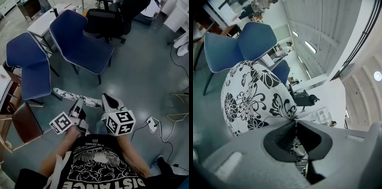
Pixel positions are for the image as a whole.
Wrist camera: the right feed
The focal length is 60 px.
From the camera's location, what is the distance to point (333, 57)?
152.7 centimetres

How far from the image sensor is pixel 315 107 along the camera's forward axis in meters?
2.774

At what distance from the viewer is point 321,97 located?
110.46 inches

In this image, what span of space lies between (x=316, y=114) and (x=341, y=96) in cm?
197.6

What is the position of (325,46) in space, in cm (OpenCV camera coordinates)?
(155.6, -207.5, 160.5)

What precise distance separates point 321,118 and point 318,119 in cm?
20.8

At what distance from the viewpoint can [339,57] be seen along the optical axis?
103.9 centimetres

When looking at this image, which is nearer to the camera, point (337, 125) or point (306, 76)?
point (337, 125)

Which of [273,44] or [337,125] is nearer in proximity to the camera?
[273,44]

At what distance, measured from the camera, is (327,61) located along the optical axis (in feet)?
6.755

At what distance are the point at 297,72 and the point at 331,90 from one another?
3649 millimetres

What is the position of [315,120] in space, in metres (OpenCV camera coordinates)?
(1.466, 1.379, 2.573)

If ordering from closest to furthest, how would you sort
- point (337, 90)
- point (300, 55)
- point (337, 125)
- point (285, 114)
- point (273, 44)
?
point (285, 114) < point (273, 44) < point (337, 125) < point (337, 90) < point (300, 55)

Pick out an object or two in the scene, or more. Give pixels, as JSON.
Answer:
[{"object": "cushion", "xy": [253, 95]}]

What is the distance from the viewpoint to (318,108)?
2.689 meters

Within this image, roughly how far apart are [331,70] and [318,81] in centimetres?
79.4

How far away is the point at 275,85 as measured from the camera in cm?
10.0

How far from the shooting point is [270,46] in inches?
17.29
